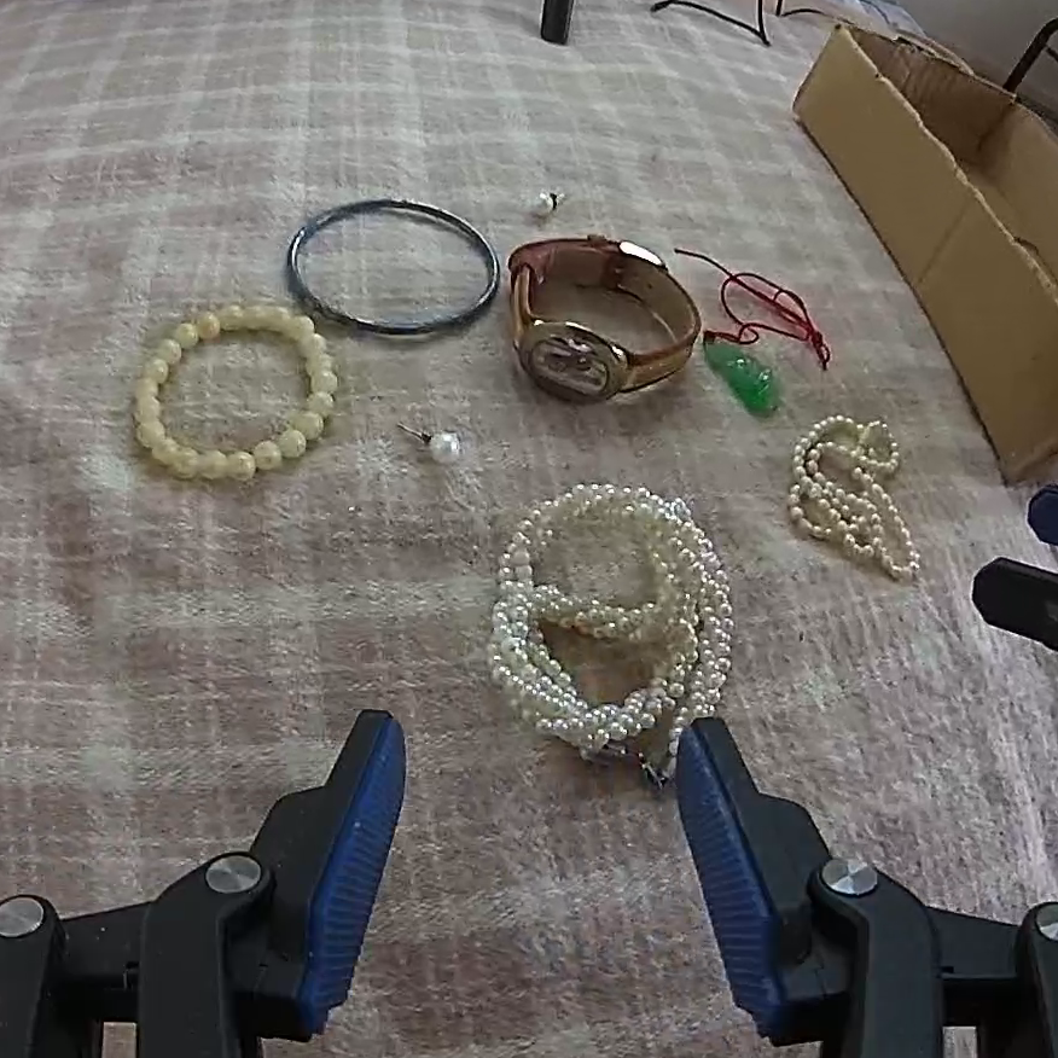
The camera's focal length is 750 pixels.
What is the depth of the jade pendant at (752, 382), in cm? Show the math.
Physical size ~ 3.1 cm
Edges: (718, 340), (776, 411)
Size in pixels = sqrt((776 - 718)**2 + (411 - 340)**2) = 92 px
Distance from the camera = focal length * physical size / size in pixels = 750 * 3.1 / 92 = 25.3 cm
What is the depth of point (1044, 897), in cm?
18.0
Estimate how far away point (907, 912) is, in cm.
6.2
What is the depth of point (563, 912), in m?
0.156
